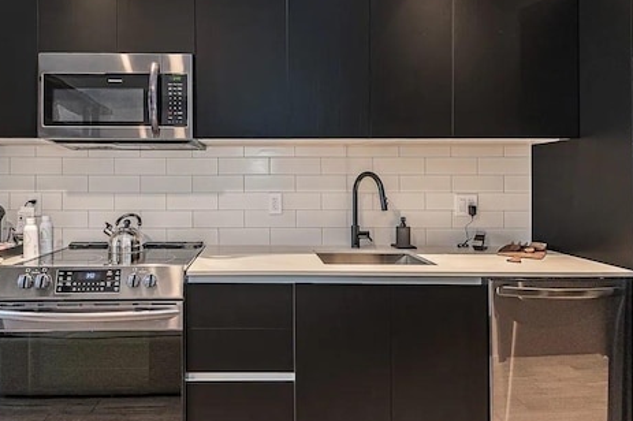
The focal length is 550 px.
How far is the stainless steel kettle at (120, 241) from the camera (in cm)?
240.9
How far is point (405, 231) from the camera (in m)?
2.734
